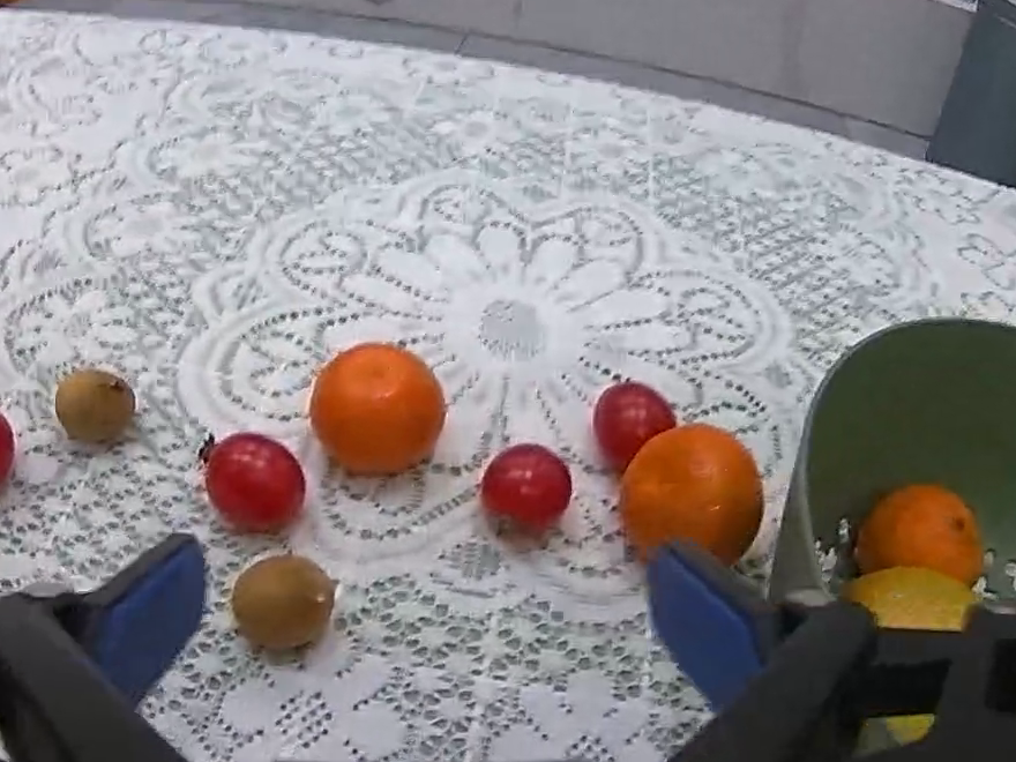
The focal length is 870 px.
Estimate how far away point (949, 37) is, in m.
1.450
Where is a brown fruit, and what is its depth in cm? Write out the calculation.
Pixel: (279, 596)
Endpoints: (231, 602), (333, 602)
Size in pixels = 333 - 231 = 102 px
Actual size ≈ 2.9 cm
Distance from the camera = focal length · actual size / size in pixels = 870 · 2.9 / 102 = 24.7 cm
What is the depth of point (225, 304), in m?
0.354
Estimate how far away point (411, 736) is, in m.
0.221
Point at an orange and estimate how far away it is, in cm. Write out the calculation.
Pixel: (375, 403)
Endpoints: (309, 408), (445, 408)
Size in pixels = 445 - 309 = 136 px
Actual size ≈ 4.4 cm
Distance from the camera = focal length · actual size / size in pixels = 870 · 4.4 / 136 = 28.1 cm
